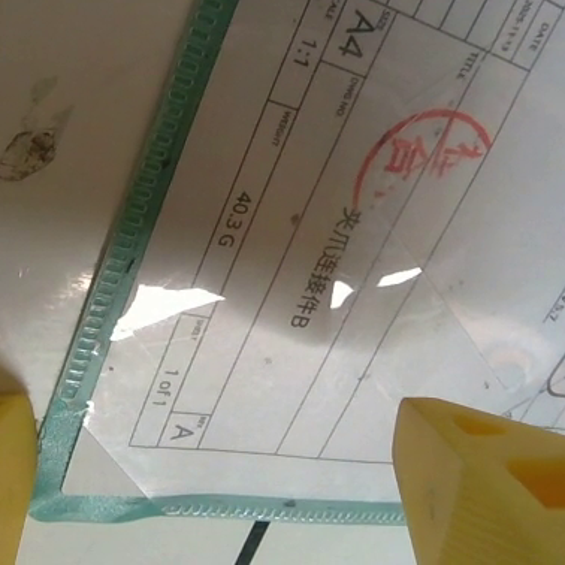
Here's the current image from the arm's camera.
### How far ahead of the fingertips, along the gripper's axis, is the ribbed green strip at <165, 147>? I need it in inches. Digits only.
0.2

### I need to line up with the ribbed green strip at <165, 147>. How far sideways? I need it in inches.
left 0.3

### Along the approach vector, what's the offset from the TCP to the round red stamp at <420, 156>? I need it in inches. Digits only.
0.7

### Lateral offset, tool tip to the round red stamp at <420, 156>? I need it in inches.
right 1.2

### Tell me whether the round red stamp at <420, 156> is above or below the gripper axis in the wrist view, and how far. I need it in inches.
up 1.5

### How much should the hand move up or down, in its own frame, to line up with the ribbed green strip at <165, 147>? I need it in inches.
up 1.8

